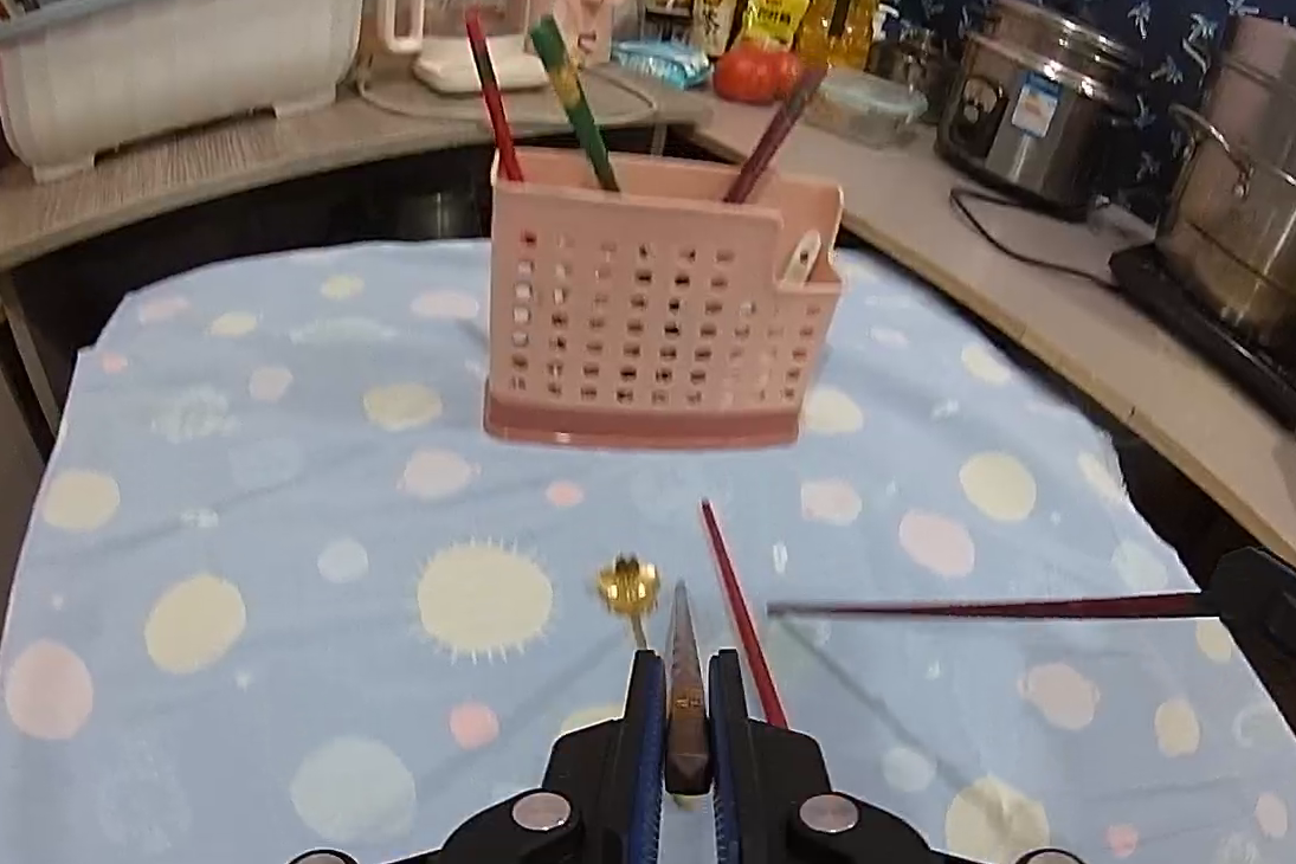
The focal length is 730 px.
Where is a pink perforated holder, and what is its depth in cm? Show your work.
Location: (662, 317)
Endpoints: (490, 295), (834, 307)
Size in the image = √((834 − 490)² + (307 − 295)²) = 344 px
Real size ≈ 17.9 cm
Distance from the camera = focal length × real size ÷ size in the image = 730 × 17.9 ÷ 344 = 38.0 cm
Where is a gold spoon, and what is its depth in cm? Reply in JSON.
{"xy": [629, 586], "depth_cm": 32.9}
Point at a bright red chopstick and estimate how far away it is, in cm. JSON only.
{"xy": [741, 613], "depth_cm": 32.9}
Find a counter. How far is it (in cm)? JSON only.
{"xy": [175, 153], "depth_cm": 50.7}
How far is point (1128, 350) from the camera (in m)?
0.579
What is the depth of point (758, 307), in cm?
36.2
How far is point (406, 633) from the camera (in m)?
0.292
